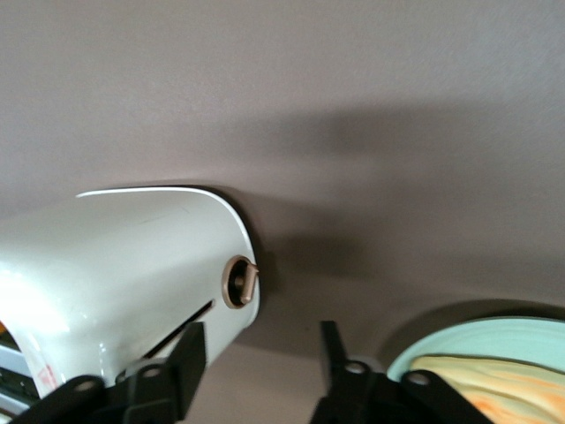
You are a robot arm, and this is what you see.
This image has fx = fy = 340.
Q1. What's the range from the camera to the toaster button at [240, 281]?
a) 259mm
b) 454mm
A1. a

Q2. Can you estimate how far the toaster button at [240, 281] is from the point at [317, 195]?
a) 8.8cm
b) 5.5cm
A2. a

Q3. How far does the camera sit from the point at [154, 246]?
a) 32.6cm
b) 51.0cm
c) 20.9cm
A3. c

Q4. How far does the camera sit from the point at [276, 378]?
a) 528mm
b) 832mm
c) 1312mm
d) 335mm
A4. d

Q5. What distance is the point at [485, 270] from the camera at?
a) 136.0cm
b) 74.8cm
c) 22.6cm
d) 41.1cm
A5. c

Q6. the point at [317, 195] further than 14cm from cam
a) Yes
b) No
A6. a

